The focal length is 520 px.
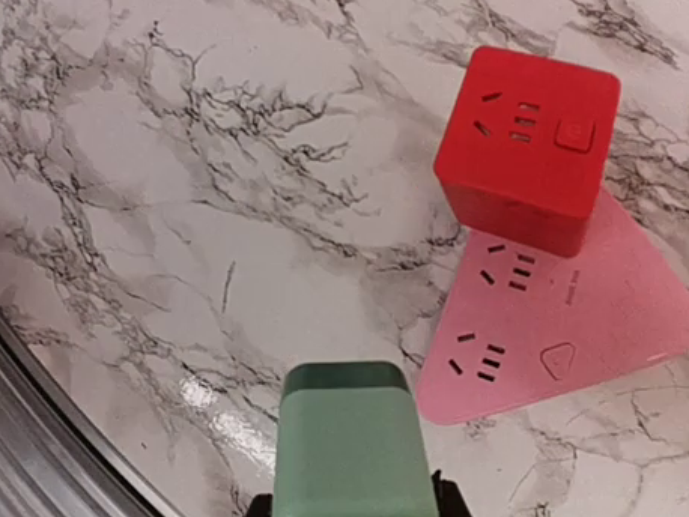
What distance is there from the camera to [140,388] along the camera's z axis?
0.912 feet

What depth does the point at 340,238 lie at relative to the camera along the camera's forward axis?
0.891 feet

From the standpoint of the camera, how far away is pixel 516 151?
172mm

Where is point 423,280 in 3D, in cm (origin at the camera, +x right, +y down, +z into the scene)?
(4.0, 1.1, 26.1)

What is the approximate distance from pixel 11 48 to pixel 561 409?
471 millimetres

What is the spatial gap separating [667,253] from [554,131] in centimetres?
12.8

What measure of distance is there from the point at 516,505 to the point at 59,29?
0.45 m

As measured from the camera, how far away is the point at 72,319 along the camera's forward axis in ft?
0.96

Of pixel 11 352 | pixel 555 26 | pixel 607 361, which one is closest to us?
pixel 607 361

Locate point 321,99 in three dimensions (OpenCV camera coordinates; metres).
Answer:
(-0.013, -0.090, 0.286)

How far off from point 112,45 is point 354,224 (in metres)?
0.22

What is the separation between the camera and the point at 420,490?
74 mm

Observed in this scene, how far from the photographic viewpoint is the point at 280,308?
0.890ft

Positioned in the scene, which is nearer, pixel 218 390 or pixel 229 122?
pixel 218 390

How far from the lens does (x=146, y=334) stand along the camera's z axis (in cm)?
28.2

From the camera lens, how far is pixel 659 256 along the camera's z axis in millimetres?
199

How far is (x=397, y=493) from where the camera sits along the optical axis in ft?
0.24

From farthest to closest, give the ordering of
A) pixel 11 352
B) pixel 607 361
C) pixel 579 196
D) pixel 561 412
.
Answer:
pixel 11 352, pixel 561 412, pixel 607 361, pixel 579 196

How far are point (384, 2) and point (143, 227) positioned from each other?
0.20 m

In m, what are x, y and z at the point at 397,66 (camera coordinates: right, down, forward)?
(0.031, -0.109, 0.282)

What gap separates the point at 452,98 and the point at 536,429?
0.592ft

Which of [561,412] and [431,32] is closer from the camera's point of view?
[561,412]
